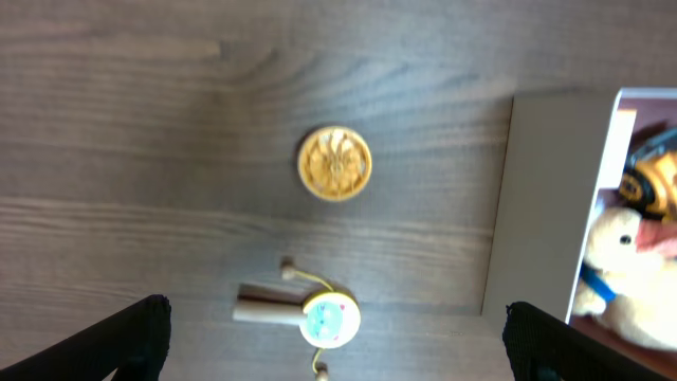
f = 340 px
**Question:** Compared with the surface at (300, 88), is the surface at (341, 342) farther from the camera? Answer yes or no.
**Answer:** Yes

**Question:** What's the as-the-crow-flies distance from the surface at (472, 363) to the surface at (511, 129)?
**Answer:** As the crow flies, the surface at (472, 363) to the surface at (511, 129) is 0.213 metres.

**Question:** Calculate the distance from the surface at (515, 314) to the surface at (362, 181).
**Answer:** Going straight from the surface at (515, 314) to the surface at (362, 181) covers 0.159 metres.

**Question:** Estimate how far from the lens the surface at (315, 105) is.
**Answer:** Measured from the camera, the surface at (315, 105) is 0.250 metres away.

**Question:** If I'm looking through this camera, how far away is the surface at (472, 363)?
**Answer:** The surface at (472, 363) lies at roughly 0.315 metres from the camera.

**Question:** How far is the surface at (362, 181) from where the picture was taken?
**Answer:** The camera depth at the surface at (362, 181) is 0.242 metres.

